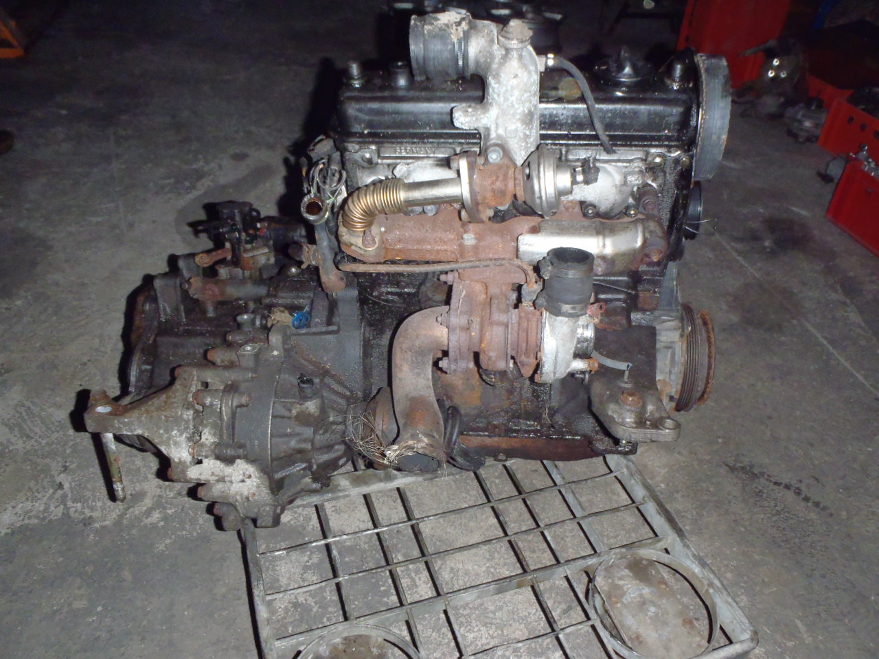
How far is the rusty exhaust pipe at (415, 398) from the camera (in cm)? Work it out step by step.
Edges: (420, 311), (417, 470)
Physical size ~ 18.1 cm
Size in pixels = sqrt((420 - 417)**2 + (470 - 311)**2) = 159 px
Focal length ~ 710 px
Distance = focal length * physical size / size in pixels = 710 * 18.1 / 159 = 80.8 cm
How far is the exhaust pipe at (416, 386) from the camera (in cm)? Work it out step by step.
Edges: (443, 306), (439, 466)
Physical size ~ 18.2 cm
Size in pixels = sqrt((443 - 439)**2 + (466 - 306)**2) = 160 px
Distance = focal length * physical size / size in pixels = 710 * 18.2 / 160 = 80.8 cm
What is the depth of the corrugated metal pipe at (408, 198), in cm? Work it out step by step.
Edges: (340, 215), (460, 180)
Physical size ~ 12.7 cm
Size in pixels = sqrt((460 - 340)**2 + (215 - 180)**2) = 125 px
Distance = focal length * physical size / size in pixels = 710 * 12.7 / 125 = 72.1 cm
